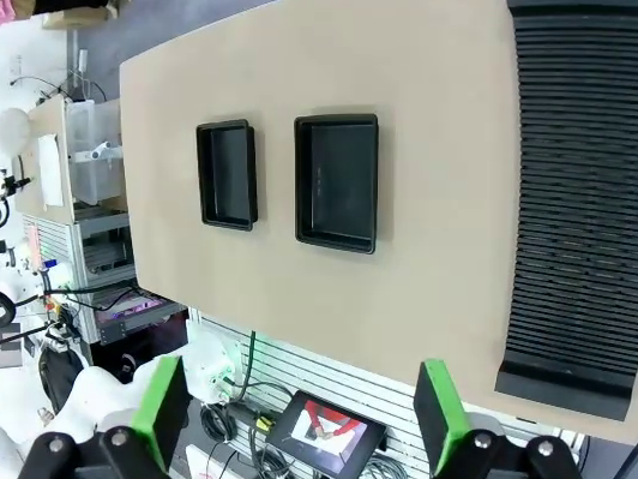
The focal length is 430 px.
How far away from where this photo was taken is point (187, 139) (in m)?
0.83

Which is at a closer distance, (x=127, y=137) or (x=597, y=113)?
(x=597, y=113)

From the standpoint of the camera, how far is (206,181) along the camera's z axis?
790mm

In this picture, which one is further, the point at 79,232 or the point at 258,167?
the point at 79,232

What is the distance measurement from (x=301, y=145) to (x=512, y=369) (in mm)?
427

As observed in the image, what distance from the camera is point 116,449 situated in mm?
82

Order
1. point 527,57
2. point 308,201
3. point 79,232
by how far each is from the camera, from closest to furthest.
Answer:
point 527,57 < point 308,201 < point 79,232

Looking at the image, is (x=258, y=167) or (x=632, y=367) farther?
(x=258, y=167)

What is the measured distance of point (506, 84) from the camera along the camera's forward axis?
0.45m

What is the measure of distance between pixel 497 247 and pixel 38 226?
2390mm

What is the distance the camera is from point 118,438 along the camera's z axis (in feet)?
0.28

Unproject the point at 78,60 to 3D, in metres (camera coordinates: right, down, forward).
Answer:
(-1.975, -1.508, 2.960)

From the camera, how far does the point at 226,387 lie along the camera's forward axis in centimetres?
107.3

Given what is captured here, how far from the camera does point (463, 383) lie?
56.5 cm

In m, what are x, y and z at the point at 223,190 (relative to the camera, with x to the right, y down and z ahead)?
(-0.178, -0.093, 0.789)

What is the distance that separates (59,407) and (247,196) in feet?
6.02

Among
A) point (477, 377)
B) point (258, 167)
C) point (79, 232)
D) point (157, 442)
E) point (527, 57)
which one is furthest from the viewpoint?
point (79, 232)

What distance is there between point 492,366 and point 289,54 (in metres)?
0.55

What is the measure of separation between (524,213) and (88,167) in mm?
2097

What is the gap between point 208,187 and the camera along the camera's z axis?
0.79 metres

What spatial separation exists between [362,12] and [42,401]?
3514 millimetres

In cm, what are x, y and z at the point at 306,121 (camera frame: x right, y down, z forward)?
(-1.7, -17.2, 61.1)

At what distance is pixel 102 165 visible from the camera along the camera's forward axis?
1.97 meters
